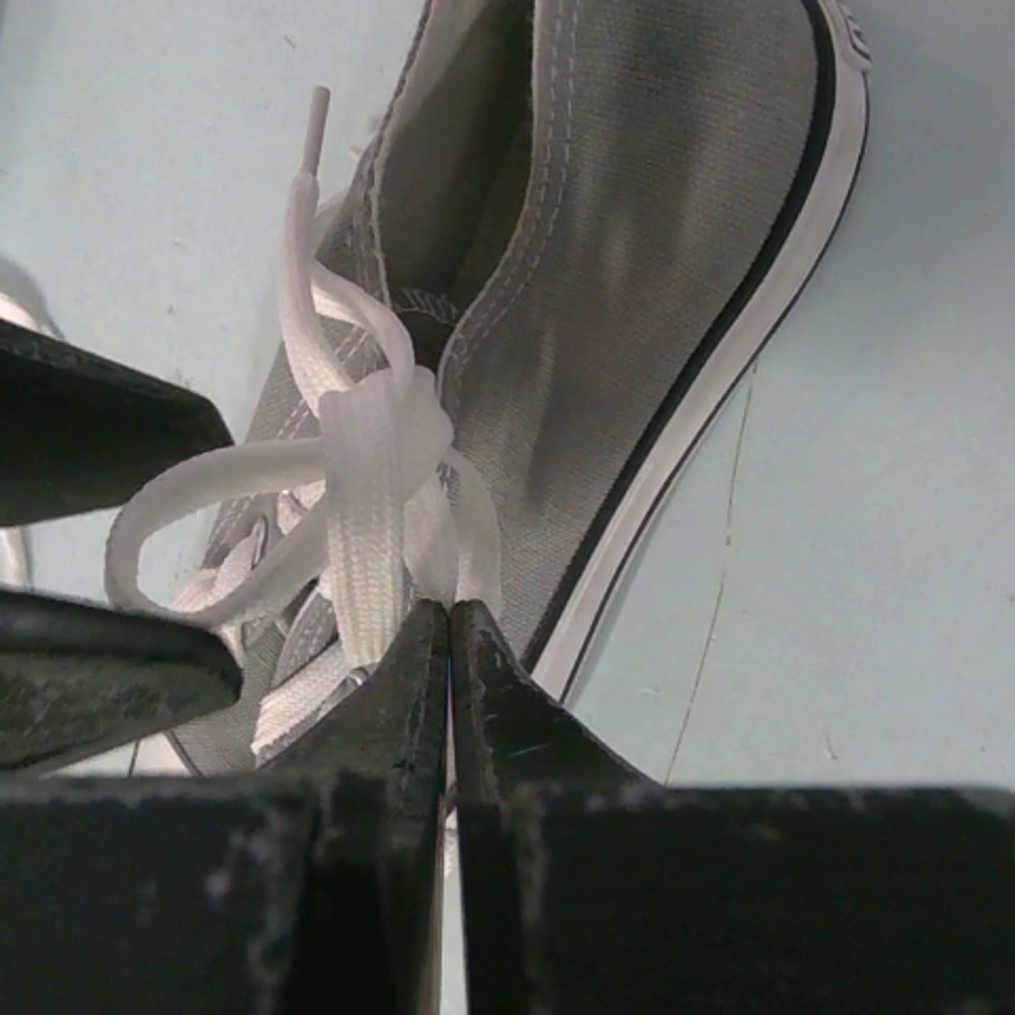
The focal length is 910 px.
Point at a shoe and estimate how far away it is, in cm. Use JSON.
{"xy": [584, 216], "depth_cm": 14.2}
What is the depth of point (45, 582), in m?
0.326
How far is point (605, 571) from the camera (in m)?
0.179
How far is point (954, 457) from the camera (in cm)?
15.4
